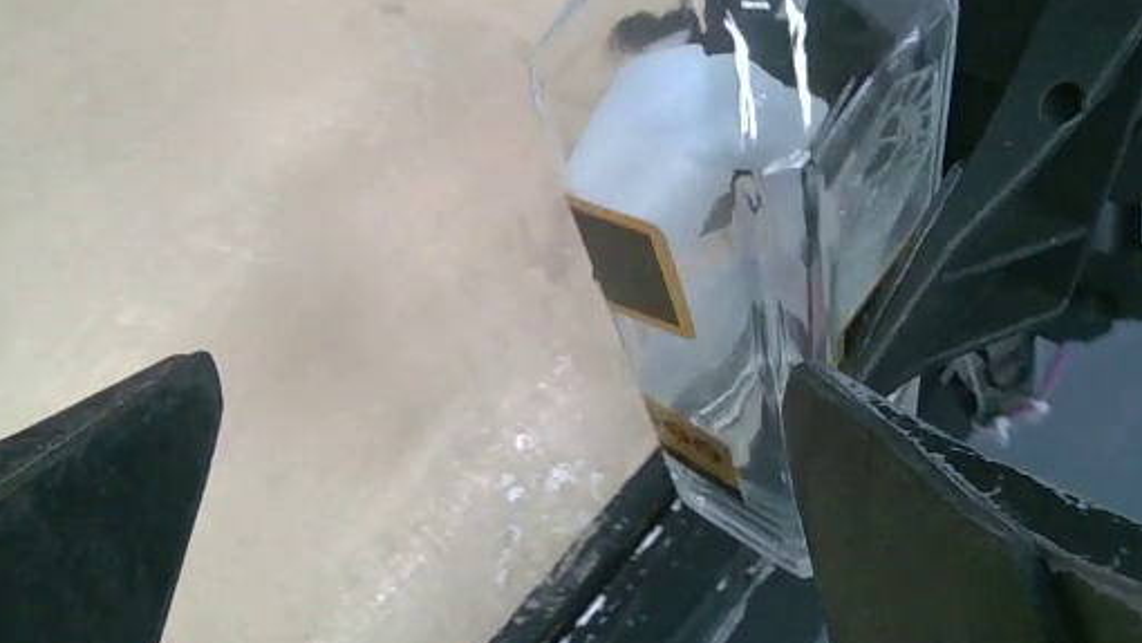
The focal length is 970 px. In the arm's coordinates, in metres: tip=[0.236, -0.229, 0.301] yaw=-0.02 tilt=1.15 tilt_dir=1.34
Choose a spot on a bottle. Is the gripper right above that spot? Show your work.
Bottle: at (742, 54)
Going straight down, the gripper lands at: (221, 434)
Offset right in the picture ≈ 0.034 m
Offset up in the picture ≈ 0.053 m
Picture right, in the arm's axes = (cos(yaw), sin(yaw)) = (cos(-0.02), sin(-0.02)) = (1.000, -0.020)
Picture up, in the arm's axes = (-sin(yaw), cos(yaw)) = (0.020, 1.000)
Move = offset right * picture right + offset up * picture up = 0.034 * (1.000, -0.020) + 0.053 * (0.020, 1.000) = (0.035, 0.052) m
Target = tip + move = (0.236, -0.229) + (0.035, 0.052) = (0.271, -0.177) m
Length of the move = sqrt(0.035^2 + 0.052^2) = 0.063 m
Lined up (within 0.02 m)? 0.063 >= 0.02, so no
